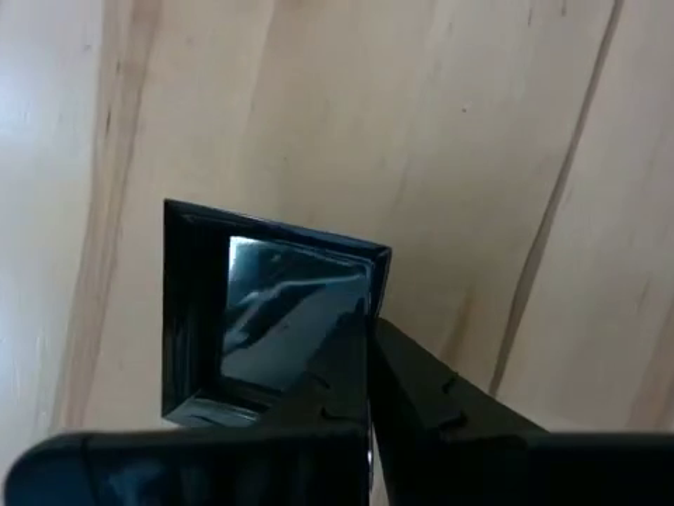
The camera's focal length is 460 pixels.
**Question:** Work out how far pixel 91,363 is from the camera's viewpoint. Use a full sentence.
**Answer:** Seen from the camera, pixel 91,363 lies at a depth of 14.3 centimeters.

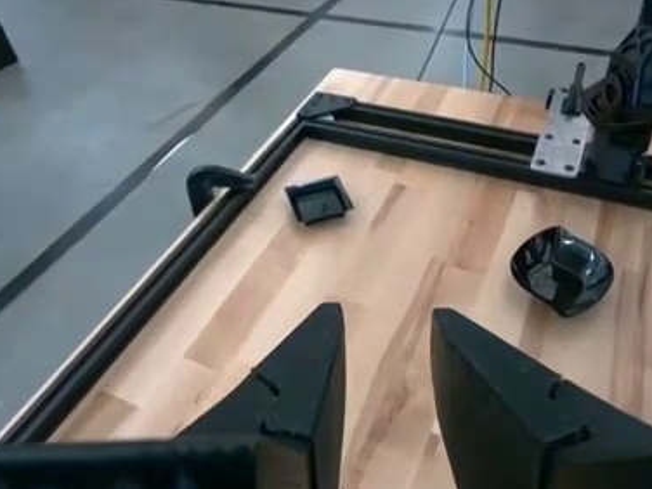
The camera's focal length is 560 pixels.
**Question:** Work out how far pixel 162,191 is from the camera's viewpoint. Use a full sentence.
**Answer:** Seen from the camera, pixel 162,191 lies at a depth of 210.1 centimeters.

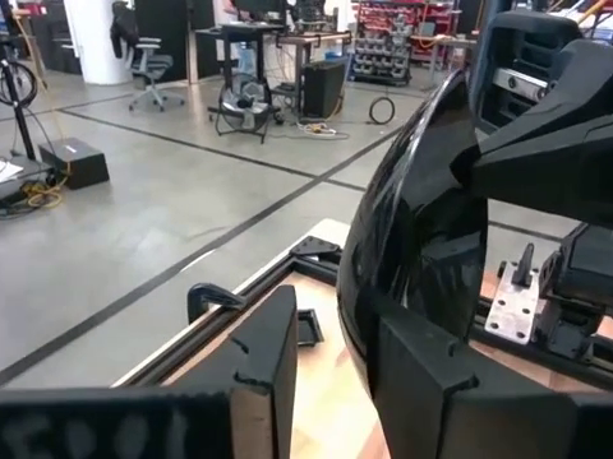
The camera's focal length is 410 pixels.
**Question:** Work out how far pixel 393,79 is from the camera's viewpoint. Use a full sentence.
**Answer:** Seen from the camera, pixel 393,79 lies at a depth of 571.8 centimeters.

